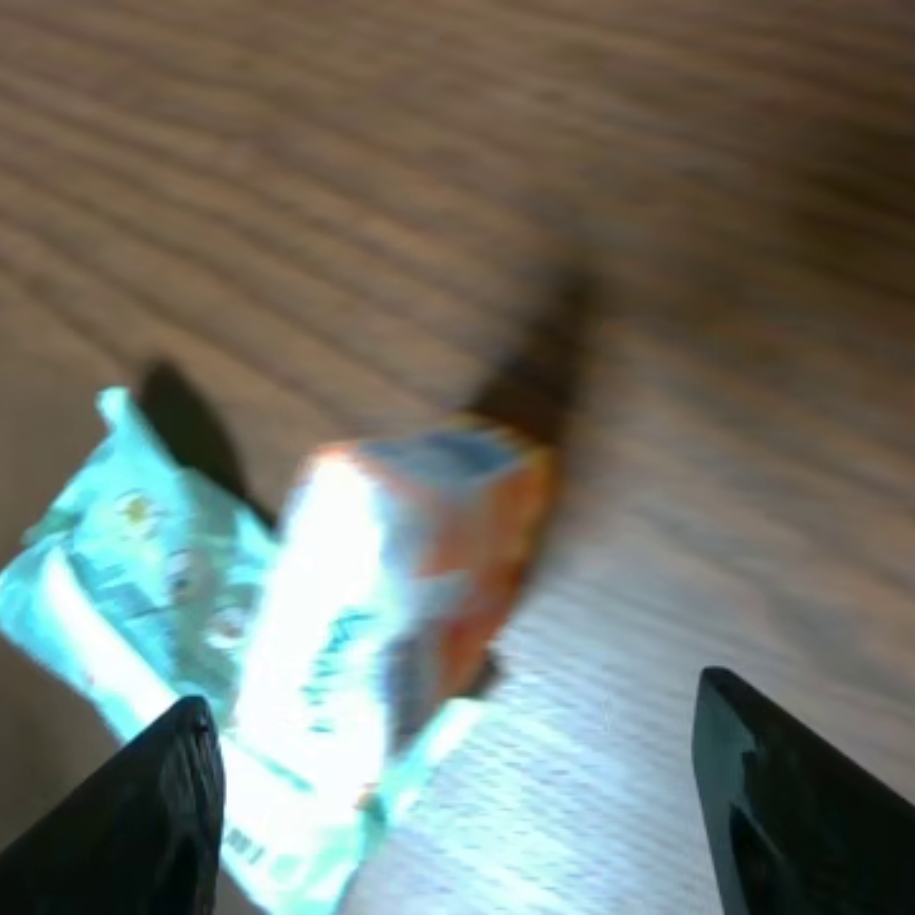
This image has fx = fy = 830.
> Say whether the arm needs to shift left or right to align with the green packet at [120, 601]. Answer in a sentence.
In the photo, the green packet at [120, 601] is found to the left of the gripper.
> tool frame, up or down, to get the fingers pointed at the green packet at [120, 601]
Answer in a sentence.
To aim directly at the green packet at [120, 601], the end effector must shift, in its own frame, down.
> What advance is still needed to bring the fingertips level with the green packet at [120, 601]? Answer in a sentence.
Projected onto the approach axis, the distance from the fingertips to the green packet at [120, 601] comes to 0.090m.
